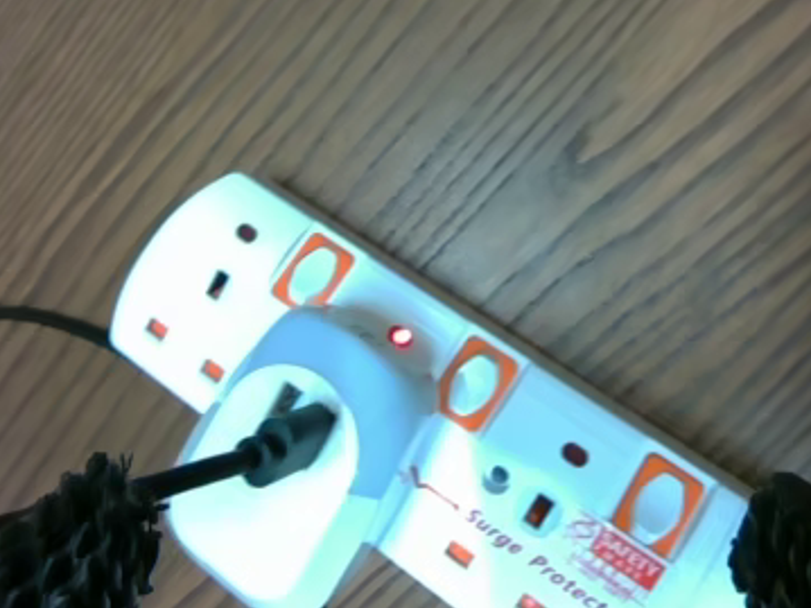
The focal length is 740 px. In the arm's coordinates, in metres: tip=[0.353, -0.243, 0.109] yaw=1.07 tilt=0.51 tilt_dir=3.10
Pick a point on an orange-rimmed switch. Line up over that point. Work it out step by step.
Orange-rimmed switch: pixel (660, 502)
Where the gripper would land: (552, 385)
Error right in the image ≈ 0.027 m
Error up in the image ≈ -0.026 m
Image right, in the arm's axes = (cos(yaw), sin(yaw)) = (cos(1.07), sin(1.07)) = (0.480, 0.877)
Image up, in the arm's axes = (-sin(yaw), cos(yaw)) = (-0.877, 0.480)
Move = error right × image right + error up × image up = 0.027 × (0.480, 0.877) + (-0.026) × (-0.877, 0.480) = (0.036, 0.011) m
New position = tip + move = (0.353, -0.243) + (0.036, 0.011) = (0.389, -0.232) m
Length of the move = √(0.036² + 0.011²) = 0.038 m
Lined up before moving (within 0.02 m)? 0.038 ≥ 0.02, so no
